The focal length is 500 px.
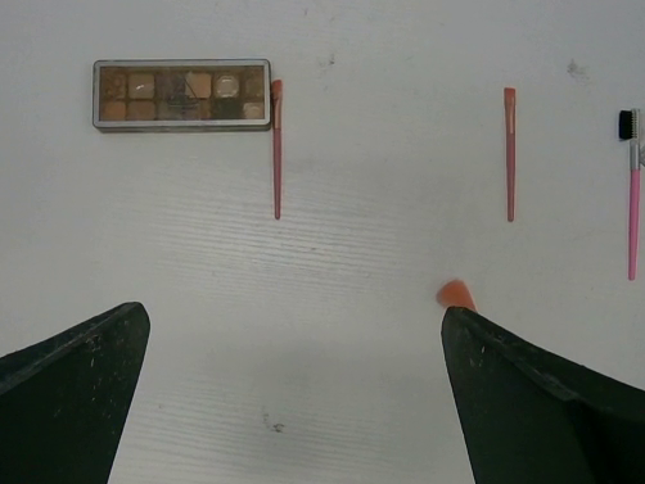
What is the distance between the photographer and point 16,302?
0.35 m

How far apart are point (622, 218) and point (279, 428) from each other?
302mm

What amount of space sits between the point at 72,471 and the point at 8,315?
301mm

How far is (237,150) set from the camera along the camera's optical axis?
1.224ft

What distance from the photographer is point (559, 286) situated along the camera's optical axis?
0.38 meters

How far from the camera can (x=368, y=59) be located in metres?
0.39

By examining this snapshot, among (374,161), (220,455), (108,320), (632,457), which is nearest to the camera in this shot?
(632,457)

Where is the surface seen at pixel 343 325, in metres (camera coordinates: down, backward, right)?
(0.060, -0.363, 0.015)

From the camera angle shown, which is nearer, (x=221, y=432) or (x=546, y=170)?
(x=221, y=432)

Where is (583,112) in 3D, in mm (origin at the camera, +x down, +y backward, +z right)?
(-101, -393, 203)

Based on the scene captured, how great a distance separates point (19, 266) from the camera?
0.35 metres

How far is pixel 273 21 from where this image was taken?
38.6 cm

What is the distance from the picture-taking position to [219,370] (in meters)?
0.35

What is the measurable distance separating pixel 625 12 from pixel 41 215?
18.74 inches

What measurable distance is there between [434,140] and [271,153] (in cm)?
12.3

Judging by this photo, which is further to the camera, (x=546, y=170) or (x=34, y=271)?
(x=546, y=170)

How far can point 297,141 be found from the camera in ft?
1.24

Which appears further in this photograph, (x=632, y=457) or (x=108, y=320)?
(x=108, y=320)

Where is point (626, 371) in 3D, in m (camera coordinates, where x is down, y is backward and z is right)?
(0.097, -0.371, 0.226)

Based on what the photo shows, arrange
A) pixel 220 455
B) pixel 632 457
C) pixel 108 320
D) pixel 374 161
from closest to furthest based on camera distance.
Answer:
pixel 632 457
pixel 108 320
pixel 220 455
pixel 374 161

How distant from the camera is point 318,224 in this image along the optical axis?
1.215 feet

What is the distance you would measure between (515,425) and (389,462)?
284 millimetres

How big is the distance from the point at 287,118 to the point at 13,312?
242mm
